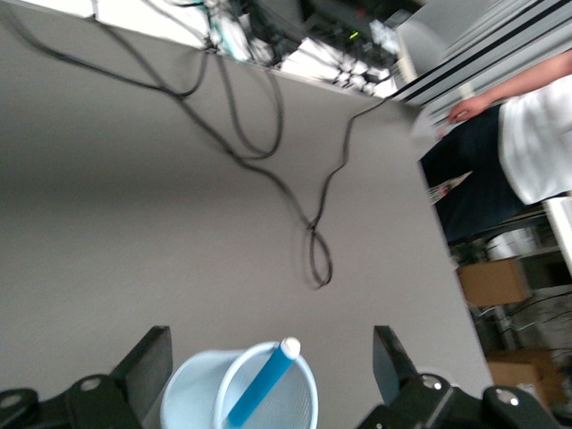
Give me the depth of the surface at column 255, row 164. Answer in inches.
17
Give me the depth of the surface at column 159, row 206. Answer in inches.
13
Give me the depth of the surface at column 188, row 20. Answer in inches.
17
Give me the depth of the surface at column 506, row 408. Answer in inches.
4
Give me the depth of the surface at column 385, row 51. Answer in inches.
27
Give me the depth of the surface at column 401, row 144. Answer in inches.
28
